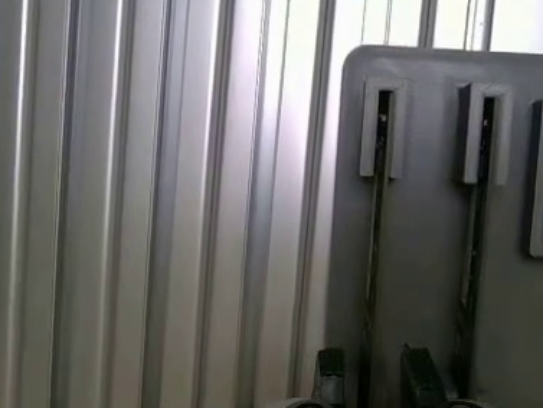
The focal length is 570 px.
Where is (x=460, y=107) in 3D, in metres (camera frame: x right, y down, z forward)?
(0.070, -0.036, 0.205)

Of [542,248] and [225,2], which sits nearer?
[542,248]

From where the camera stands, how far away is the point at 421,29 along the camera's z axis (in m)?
0.217

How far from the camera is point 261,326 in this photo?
237mm

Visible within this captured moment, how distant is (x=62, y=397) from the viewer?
0.252m

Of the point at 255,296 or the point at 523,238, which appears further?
the point at 255,296

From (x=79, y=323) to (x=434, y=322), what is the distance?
0.147 m

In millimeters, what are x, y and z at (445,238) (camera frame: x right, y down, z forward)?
(67, 13, 214)

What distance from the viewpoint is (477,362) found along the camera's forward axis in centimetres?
21.6

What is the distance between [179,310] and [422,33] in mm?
149

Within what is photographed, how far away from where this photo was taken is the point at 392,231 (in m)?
0.217

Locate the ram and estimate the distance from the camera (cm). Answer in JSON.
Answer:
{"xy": [372, 261], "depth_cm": 21.8}

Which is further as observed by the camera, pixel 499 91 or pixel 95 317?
pixel 95 317

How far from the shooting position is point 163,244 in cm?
24.1

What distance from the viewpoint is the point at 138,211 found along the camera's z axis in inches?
9.46

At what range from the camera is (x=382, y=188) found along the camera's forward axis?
0.209 m

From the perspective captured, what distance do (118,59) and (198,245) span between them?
82 millimetres
